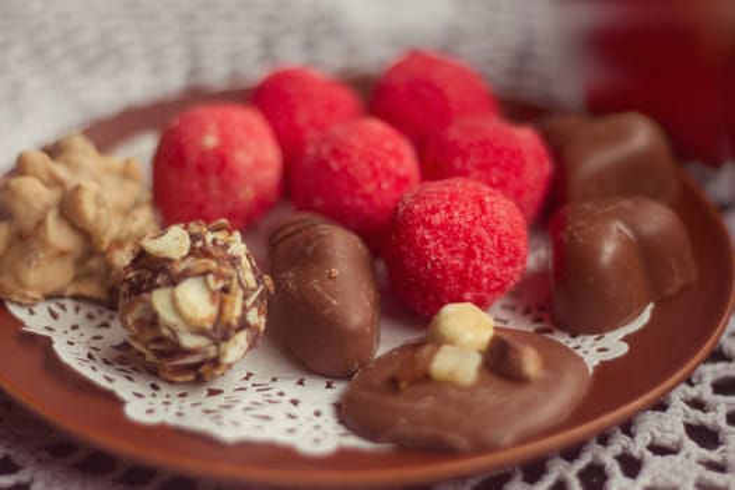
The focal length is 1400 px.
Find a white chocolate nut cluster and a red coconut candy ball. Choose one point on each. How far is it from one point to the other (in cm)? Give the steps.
White chocolate nut cluster: at (193, 300), depth ≈ 23.5 cm
Red coconut candy ball: at (454, 245), depth ≈ 25.7 cm
Offset across the image ≈ 4.6 cm
Depth offset = 25.7 - 23.5 = 2.2 cm
Total distance = √(offset across the image² + depth offset²) = √(4.6² + 2.2²) = 5.1 cm
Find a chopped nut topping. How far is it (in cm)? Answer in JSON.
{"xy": [461, 326], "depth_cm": 23.7}
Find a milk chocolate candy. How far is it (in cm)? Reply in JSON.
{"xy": [464, 405], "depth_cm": 22.6}
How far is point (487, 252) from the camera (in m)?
0.257
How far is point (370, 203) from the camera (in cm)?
27.4
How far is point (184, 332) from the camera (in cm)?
23.5
